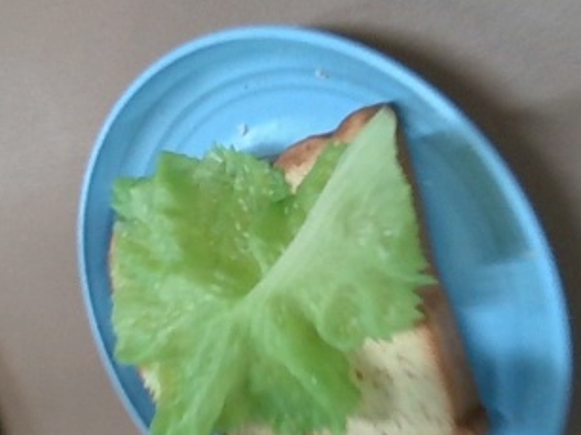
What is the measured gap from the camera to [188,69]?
25.0 centimetres

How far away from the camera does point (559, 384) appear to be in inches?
8.08

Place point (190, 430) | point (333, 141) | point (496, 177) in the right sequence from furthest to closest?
1. point (190, 430)
2. point (333, 141)
3. point (496, 177)

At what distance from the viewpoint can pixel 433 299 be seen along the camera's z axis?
0.228m

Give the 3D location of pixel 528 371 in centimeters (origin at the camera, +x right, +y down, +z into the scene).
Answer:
(7.1, 4.6, 22.0)

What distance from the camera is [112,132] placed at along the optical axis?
0.890ft

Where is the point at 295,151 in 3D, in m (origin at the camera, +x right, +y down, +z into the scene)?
(0.001, -0.020, 0.233)

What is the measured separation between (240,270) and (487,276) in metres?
0.076

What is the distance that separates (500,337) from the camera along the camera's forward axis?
0.749 feet

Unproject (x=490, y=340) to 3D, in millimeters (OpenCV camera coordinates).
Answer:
(62, 39, 230)

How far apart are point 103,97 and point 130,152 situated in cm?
4.5

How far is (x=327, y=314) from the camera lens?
216 millimetres

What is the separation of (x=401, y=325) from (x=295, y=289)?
32 millimetres

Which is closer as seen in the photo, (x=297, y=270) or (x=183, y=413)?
(x=297, y=270)

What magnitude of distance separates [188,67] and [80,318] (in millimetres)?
164

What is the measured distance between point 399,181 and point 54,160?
0.217 meters

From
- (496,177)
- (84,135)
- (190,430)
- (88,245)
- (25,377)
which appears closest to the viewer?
(496,177)

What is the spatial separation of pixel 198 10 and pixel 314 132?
0.240 feet

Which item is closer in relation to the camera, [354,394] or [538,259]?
[538,259]

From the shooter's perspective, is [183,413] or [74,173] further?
[74,173]

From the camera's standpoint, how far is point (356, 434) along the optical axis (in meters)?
0.251

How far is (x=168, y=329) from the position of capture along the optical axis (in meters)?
0.261

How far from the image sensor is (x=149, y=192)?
25.3cm
